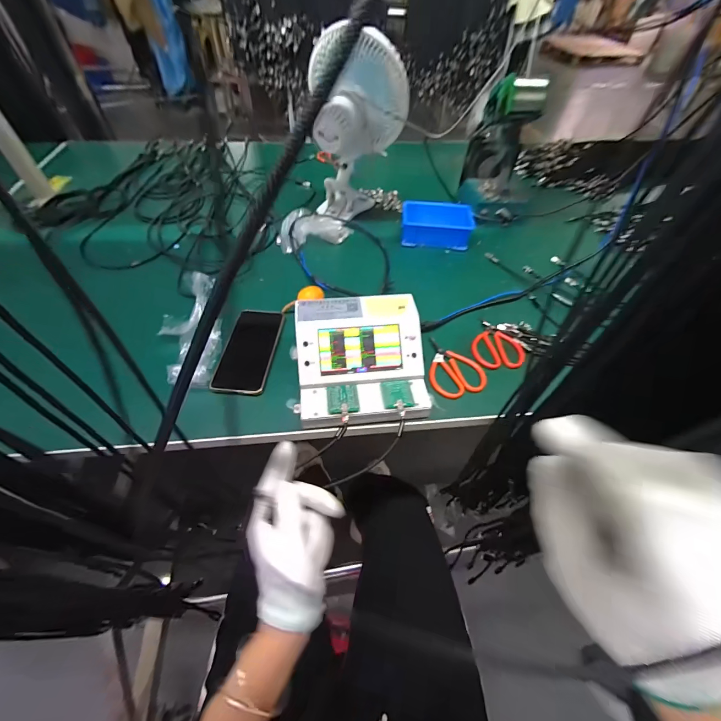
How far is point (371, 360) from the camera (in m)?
0.407
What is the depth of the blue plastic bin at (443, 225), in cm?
70.2
